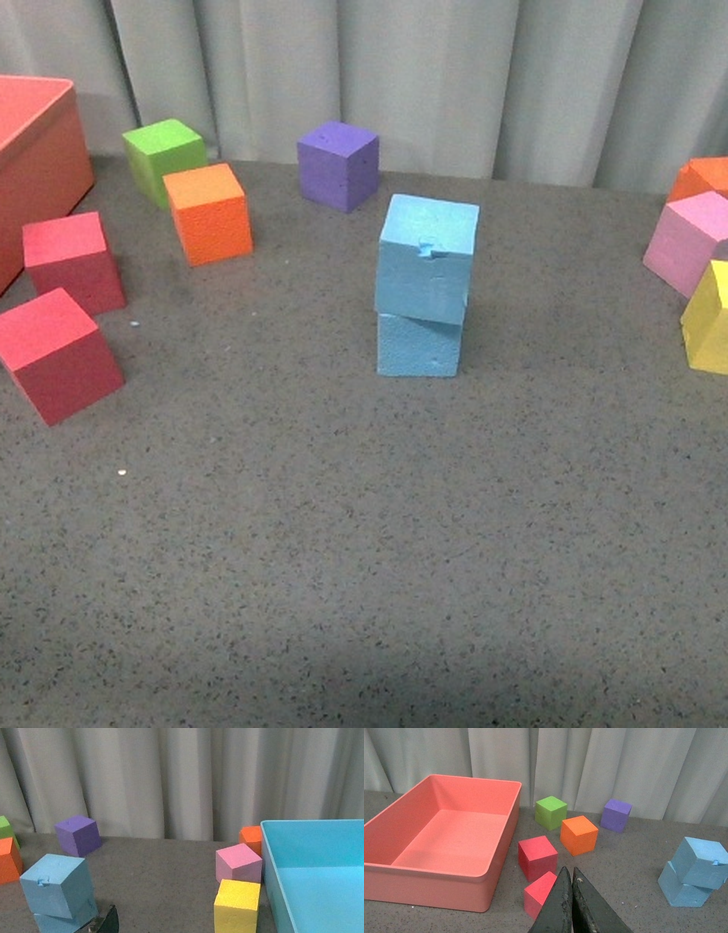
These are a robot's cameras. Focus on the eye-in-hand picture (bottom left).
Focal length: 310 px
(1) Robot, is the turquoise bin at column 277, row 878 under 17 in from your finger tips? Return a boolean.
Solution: true
